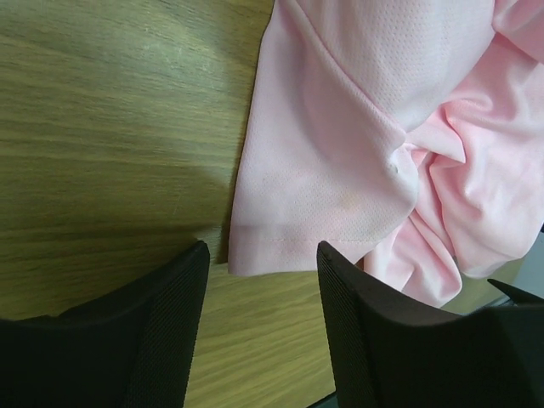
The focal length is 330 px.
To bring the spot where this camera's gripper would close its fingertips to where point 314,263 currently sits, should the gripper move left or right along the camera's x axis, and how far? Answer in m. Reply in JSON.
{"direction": "right", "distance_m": 0.028}

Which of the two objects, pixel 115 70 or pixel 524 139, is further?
pixel 524 139

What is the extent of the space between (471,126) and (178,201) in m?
0.173

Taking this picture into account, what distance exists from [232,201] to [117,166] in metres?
0.053

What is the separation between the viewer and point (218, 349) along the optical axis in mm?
181

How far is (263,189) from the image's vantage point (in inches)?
6.14

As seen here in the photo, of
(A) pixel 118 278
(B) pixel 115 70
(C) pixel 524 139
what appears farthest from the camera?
(C) pixel 524 139

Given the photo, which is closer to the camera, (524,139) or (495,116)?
(495,116)

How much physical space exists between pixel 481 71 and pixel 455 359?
0.610ft

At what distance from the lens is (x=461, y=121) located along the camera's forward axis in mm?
193

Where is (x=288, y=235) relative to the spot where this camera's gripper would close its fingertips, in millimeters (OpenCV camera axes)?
(14, -5, 20)

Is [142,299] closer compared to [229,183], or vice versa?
[142,299]

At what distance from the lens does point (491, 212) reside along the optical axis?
0.222 metres

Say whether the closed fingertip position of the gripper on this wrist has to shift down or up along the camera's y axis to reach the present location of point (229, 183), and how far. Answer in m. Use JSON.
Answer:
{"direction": "up", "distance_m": 0.030}

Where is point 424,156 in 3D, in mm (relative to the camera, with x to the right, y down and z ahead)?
(90, -31, 199)

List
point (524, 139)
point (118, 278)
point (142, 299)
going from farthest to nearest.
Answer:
point (524, 139), point (118, 278), point (142, 299)

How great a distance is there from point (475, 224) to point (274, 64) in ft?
0.584

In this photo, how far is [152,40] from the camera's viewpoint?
110 millimetres

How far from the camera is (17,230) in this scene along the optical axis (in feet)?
0.341

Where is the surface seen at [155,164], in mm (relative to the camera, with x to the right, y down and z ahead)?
(-45, -16, 125)

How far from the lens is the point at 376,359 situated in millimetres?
65

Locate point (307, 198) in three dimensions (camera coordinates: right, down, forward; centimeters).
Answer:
(1.6, -0.5, 16.7)

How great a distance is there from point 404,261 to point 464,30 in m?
0.174

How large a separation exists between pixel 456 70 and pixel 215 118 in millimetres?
97

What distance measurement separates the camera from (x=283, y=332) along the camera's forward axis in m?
0.215

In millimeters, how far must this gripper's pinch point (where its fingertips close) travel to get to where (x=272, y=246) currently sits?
18

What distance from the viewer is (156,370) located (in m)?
0.089
